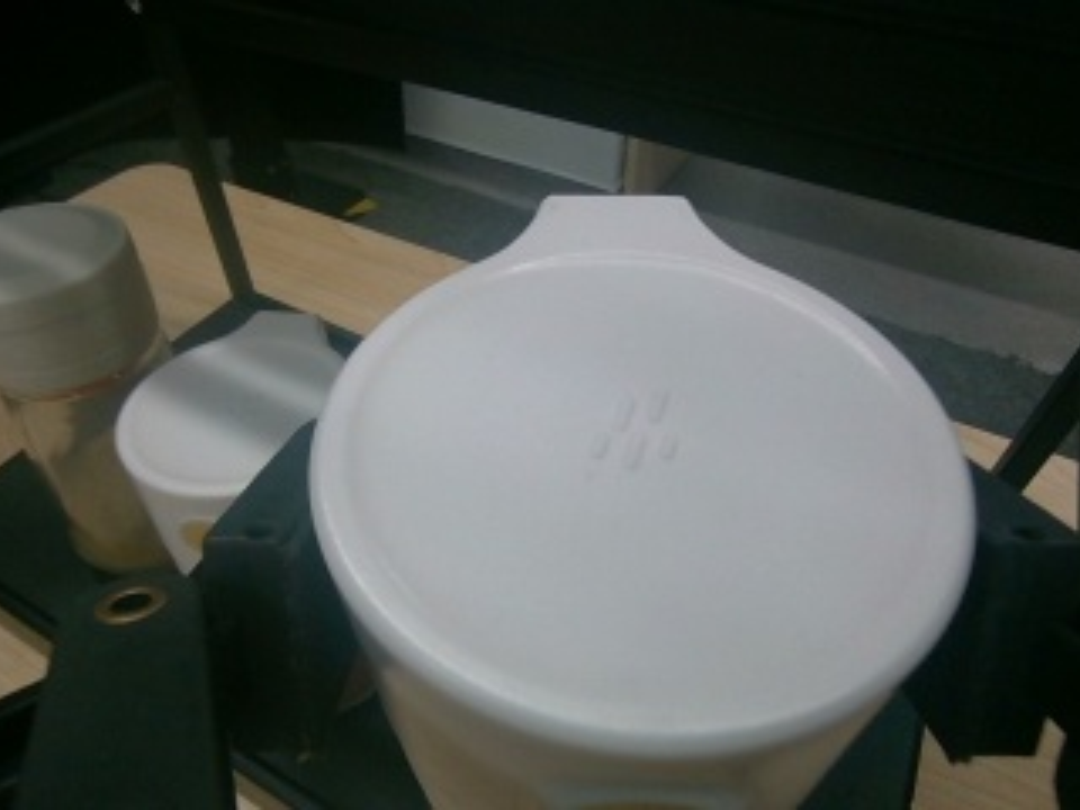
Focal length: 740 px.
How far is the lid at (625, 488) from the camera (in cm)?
7.6
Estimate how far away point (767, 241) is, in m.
1.776
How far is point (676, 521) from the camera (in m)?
0.069
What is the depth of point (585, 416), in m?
0.078
